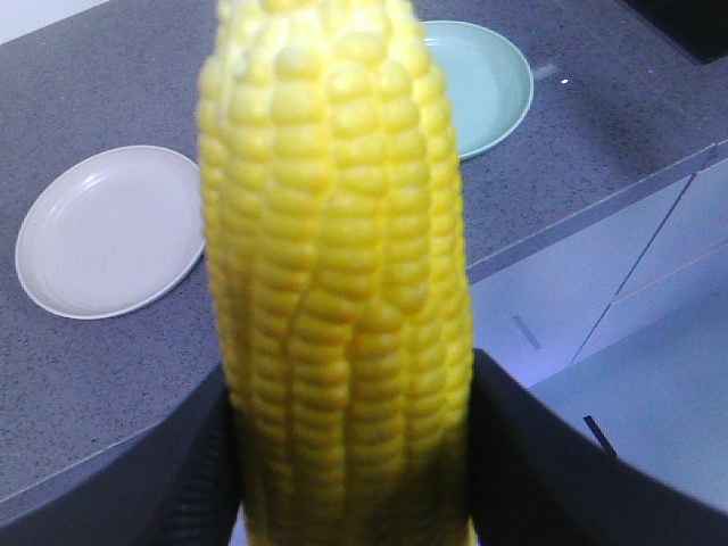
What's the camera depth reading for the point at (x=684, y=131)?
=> The camera is 21.6 inches from the point at (x=684, y=131).
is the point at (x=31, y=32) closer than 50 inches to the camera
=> Yes.
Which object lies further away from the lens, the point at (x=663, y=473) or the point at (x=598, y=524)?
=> The point at (x=663, y=473) is farther.
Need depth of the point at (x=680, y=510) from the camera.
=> I'd say 2.6 inches.
